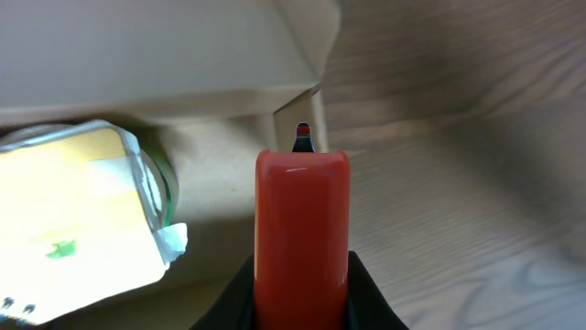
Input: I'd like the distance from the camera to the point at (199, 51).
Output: 162 mm
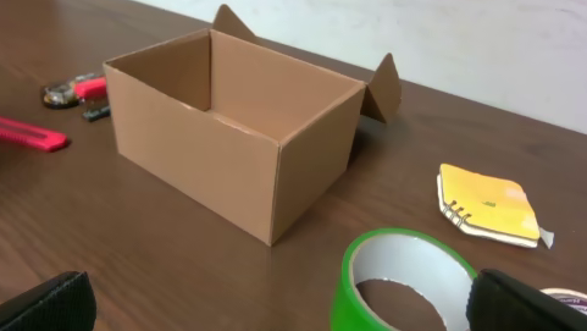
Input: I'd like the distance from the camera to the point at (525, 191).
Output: 417 mm
